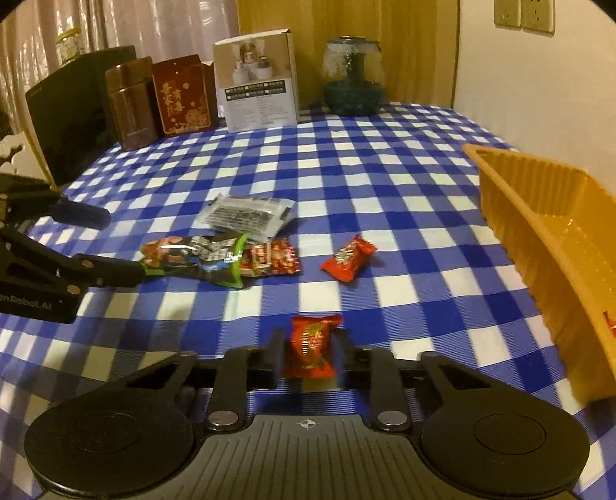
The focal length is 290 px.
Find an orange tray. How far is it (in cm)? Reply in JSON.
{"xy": [553, 217], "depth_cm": 25.1}
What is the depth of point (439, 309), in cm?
18.3
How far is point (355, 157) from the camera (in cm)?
36.4
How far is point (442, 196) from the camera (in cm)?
28.7
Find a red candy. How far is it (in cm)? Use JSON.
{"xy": [354, 255], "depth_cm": 20.4}
